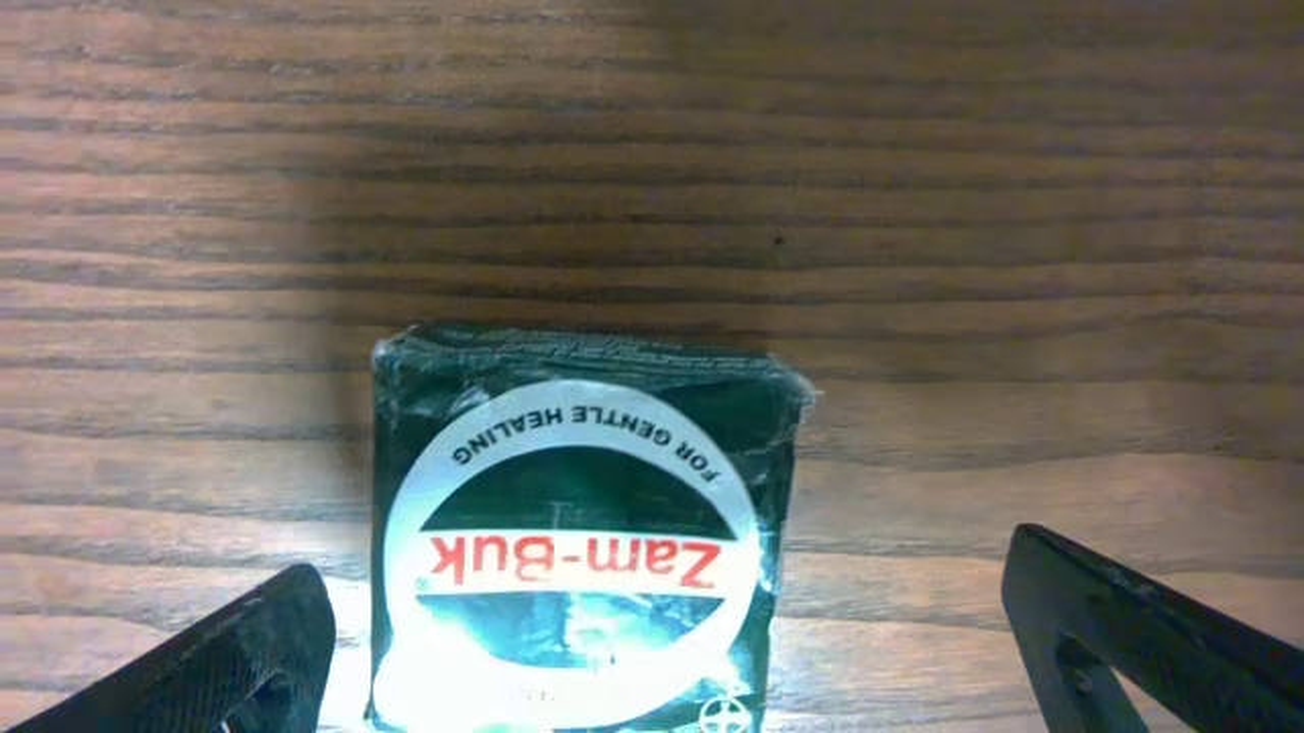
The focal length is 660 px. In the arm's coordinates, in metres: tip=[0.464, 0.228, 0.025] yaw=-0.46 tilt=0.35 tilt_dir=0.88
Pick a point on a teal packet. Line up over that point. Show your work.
Teal packet: at (585, 450)
Going straight down, the gripper lands at: (642, 594)
Error right in the image ≈ -0.008 m
Error up in the image ≈ 0.021 m
Image right, in the arm's axes = (cos(yaw), sin(yaw)) = (cos(-0.46), sin(-0.46)) = (0.896, -0.444)
Image up, in the arm's axes = (-sin(yaw), cos(yaw)) = (0.444, 0.896)
Move = error right * image right + error up * image up = -0.008 * (0.896, -0.444) + 0.021 * (0.444, 0.896) = (0.002, 0.022) m
New position = tip + move = (0.464, 0.228) + (0.002, 0.022) = (0.466, 0.250) m
Distance to move = sqrt(0.002^2 + 0.022^2) = 0.022 m
Lined up already (within 0.02 m)? 0.022 >= 0.02, so no
